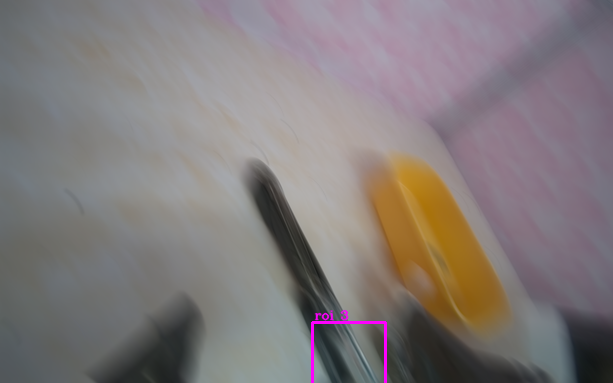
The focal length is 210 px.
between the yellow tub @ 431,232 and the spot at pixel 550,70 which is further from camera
The spot at pixel 550,70
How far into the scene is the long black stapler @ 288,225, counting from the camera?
236 mm
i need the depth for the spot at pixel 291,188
301 mm
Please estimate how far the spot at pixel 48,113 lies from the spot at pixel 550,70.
1021 mm
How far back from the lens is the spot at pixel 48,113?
195 mm
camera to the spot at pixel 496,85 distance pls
657 mm
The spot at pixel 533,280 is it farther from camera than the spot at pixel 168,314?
Yes
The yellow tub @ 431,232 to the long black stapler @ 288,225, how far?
336 mm
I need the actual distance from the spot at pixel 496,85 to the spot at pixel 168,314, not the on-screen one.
950 mm
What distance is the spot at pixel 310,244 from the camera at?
273 mm
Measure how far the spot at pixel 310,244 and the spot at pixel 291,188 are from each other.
77 mm
